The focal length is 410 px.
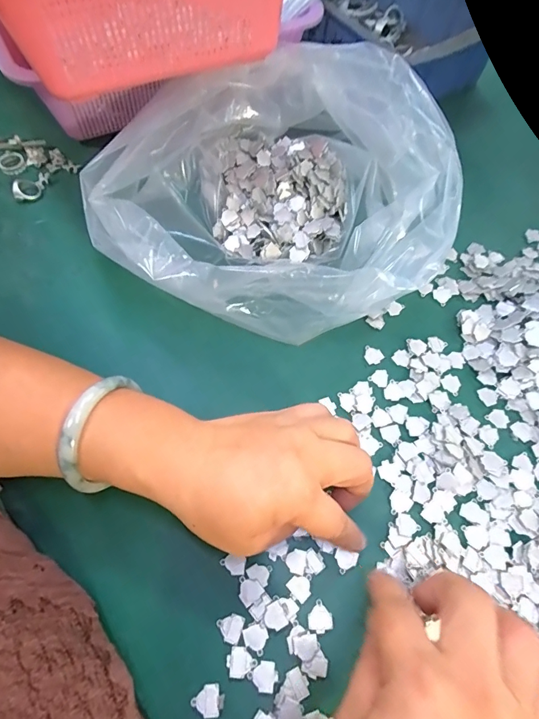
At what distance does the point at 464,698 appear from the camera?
0.157 meters

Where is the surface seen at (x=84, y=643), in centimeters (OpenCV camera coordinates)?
(-8.7, 13.3, 19.1)

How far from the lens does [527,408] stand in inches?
11.92

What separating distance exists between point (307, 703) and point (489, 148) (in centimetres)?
51.3

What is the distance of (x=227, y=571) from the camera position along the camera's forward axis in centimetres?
24.8

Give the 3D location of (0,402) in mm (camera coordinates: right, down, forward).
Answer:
(-146, 23, 221)

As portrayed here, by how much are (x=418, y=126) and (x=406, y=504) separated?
0.904 ft

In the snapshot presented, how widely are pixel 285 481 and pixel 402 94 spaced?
0.289 m

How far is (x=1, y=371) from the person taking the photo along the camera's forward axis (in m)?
0.228

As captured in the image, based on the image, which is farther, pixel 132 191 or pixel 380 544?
pixel 132 191

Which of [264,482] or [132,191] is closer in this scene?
[264,482]

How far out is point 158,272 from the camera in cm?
26.0

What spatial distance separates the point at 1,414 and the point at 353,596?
0.228 meters

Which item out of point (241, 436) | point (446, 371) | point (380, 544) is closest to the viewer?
point (241, 436)

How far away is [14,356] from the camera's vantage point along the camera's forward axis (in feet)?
0.775

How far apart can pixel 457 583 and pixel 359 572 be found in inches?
2.67

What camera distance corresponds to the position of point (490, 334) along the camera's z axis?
0.328 metres

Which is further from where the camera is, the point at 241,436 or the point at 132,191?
the point at 132,191

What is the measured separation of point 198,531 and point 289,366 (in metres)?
0.145

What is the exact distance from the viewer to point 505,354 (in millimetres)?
314

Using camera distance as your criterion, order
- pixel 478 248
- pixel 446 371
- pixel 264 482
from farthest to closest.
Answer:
pixel 478 248 → pixel 446 371 → pixel 264 482

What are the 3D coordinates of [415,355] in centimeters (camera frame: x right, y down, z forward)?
(11.5, -0.3, 32.0)

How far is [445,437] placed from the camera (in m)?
0.286
